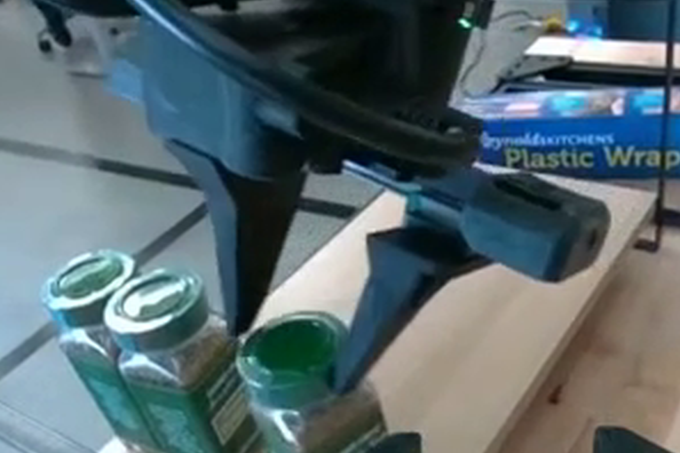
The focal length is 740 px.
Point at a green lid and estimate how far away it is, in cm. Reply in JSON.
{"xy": [287, 353], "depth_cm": 28.5}
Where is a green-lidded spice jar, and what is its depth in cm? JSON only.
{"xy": [78, 291], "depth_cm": 33.9}
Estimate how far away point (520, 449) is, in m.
0.428
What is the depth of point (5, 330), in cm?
209.7
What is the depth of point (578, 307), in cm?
44.6
